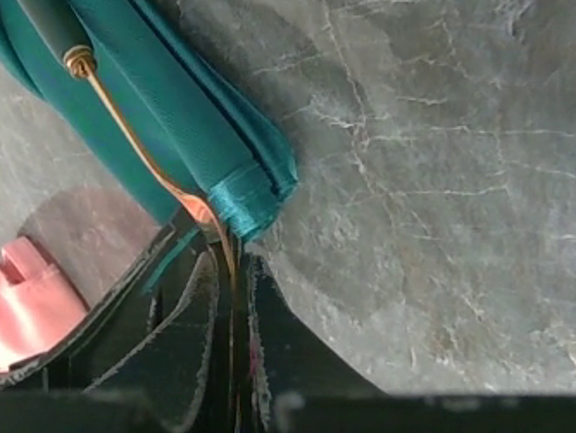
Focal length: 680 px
| larger camera distance the spot at pixel (x=73, y=249) or the spot at pixel (x=454, y=121) | spot at pixel (x=73, y=249) |
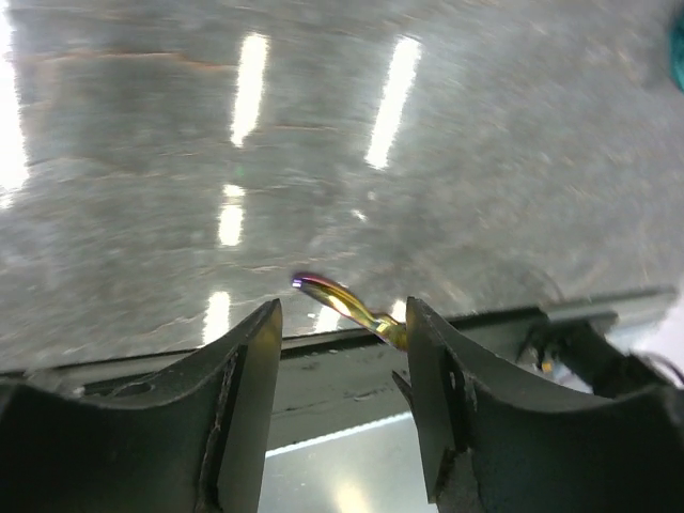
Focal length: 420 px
| larger camera distance the spot at pixel (x=205, y=393) or the spot at pixel (x=625, y=235) | spot at pixel (x=625, y=235) |
